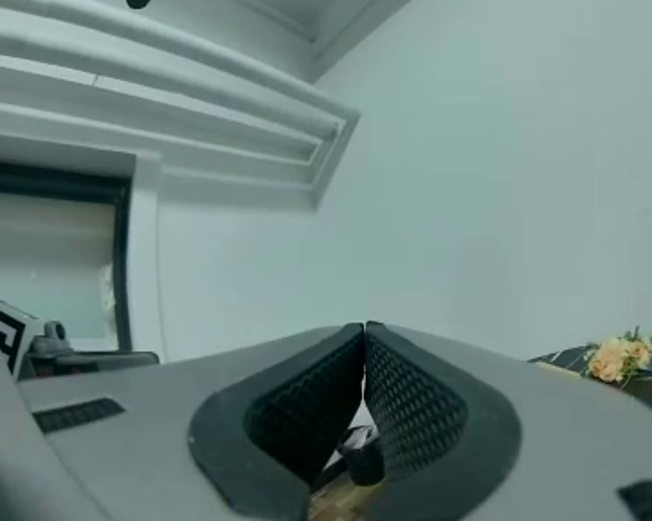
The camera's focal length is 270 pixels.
[INFO] measured depth of point column 348, row 208: 151 cm.
[INFO] measured depth of point column 622, row 210: 57 cm.
[INFO] measured depth of point column 274, row 242: 154 cm.
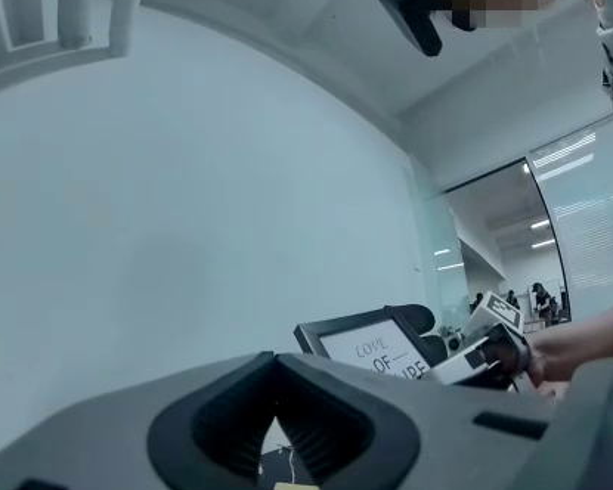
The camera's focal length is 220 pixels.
[INFO] measured depth of point column 464, row 256: 393 cm.
[INFO] measured depth of point column 206, row 68: 77 cm.
[INFO] measured depth of point column 341, row 109: 139 cm.
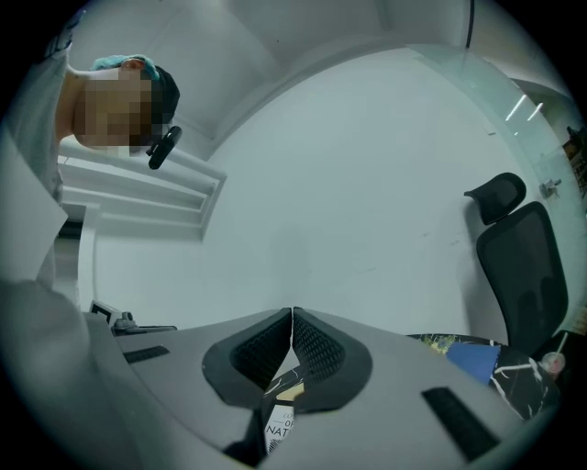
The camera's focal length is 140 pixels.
[INFO] measured depth of point column 324, row 215: 68 cm.
[INFO] measured depth of point column 405, row 316: 46 cm.
[INFO] measured depth of point column 256, row 219: 88 cm.
